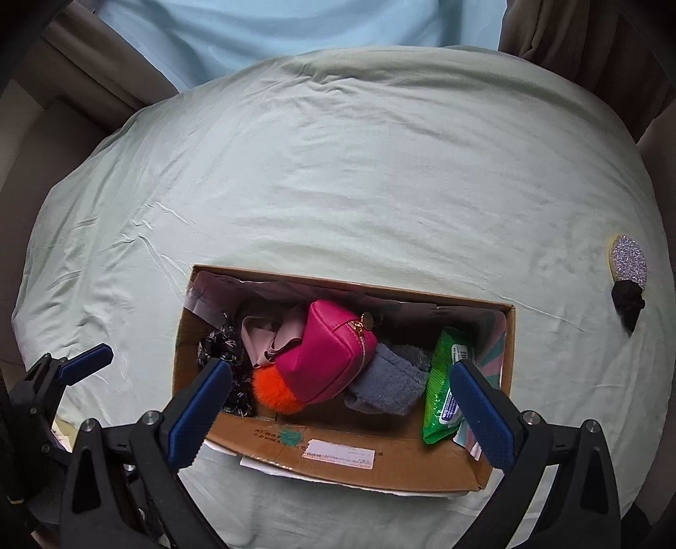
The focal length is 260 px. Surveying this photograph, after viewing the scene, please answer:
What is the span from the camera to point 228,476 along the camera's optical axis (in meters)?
0.28

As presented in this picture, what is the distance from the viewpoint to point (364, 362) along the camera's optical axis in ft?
0.68

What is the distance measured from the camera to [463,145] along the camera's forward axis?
317mm

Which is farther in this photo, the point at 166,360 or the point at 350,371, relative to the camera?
the point at 166,360

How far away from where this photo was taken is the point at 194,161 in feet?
1.40

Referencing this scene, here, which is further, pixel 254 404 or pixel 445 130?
pixel 445 130

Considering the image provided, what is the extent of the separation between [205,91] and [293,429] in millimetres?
815

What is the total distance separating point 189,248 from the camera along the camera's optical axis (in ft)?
1.22

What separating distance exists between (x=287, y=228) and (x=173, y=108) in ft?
2.17

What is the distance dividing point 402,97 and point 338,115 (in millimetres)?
120

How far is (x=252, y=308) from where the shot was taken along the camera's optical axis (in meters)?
0.32

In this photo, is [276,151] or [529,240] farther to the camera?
[276,151]

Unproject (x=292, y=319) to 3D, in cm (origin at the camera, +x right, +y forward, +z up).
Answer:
(-4.9, 26.9, -3.1)

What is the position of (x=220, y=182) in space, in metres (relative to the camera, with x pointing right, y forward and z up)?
(-0.206, 0.392, 0.186)

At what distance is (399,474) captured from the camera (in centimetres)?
17.9

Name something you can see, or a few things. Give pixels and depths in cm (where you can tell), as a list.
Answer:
- magenta pouch (325, 359): 20.2 cm
- cardboard box (338, 465): 19.3 cm
- orange pom-pom (273, 391): 24.6 cm
- green wipes pack (444, 393)
- black patterned scarf (220, 346): 26.1 cm
- pink cloth (271, 338): 27.4 cm

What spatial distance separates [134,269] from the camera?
39.9 centimetres

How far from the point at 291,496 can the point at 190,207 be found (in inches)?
18.95
